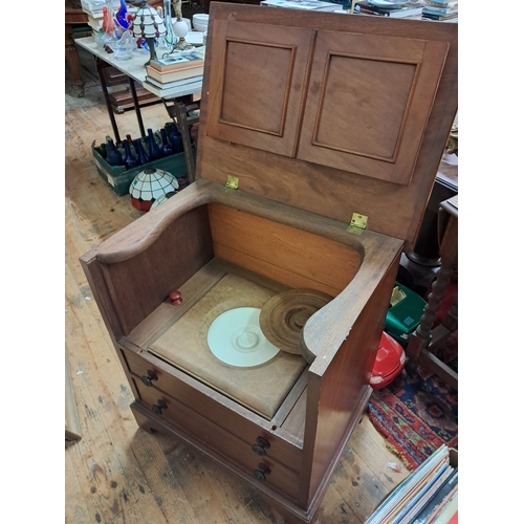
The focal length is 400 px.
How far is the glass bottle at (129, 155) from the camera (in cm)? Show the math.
Endpoints: (123, 141), (134, 167)
Real size ≈ 16.3 cm
Size in the image = √((134 − 123)² + (167 − 141)²) = 28 px
Distance from the camera = focal length × real size / size in the image = 400 × 16.3 / 28 = 232.9 cm
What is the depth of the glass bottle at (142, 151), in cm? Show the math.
Endpoints: (137, 139), (145, 164)
Real size ≈ 15.1 cm
Size in the image = √((145 − 137)² + (164 − 139)²) = 26 px
Distance from the camera = focal length × real size / size in the image = 400 × 15.1 / 26 = 232.3 cm
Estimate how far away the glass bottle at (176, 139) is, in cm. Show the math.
Endpoints: (171, 123), (179, 152)
Real size ≈ 18.1 cm
Size in the image = √((179 − 171)² + (152 − 123)²) = 30 px
Distance from the camera = focal length × real size / size in the image = 400 × 18.1 / 30 = 241.3 cm
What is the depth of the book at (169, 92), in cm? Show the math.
Endpoints: (142, 86), (202, 86)
Real size ≈ 26.3 cm
Size in the image = 202 − 142 = 60 px
Distance from the camera = focal length × real size / size in the image = 400 × 26.3 / 60 = 175.3 cm
